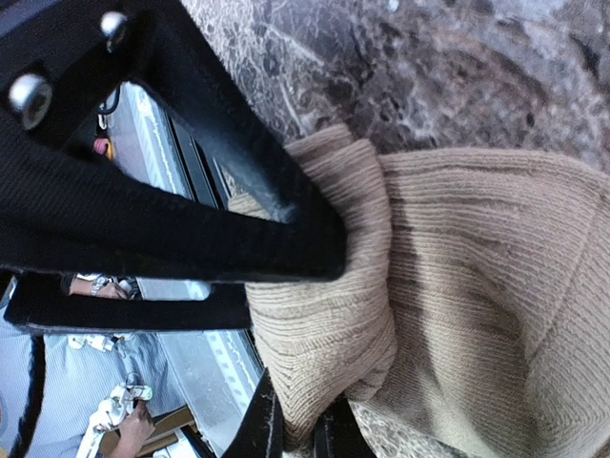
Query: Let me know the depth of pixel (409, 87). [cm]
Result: 6.2 cm.
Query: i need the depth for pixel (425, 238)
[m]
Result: 0.068 m.
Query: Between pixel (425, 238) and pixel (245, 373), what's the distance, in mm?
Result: 155 mm.
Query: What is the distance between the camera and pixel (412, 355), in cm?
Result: 7.8 cm.
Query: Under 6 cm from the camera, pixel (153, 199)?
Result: Yes.
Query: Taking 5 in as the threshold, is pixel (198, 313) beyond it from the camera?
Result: No.
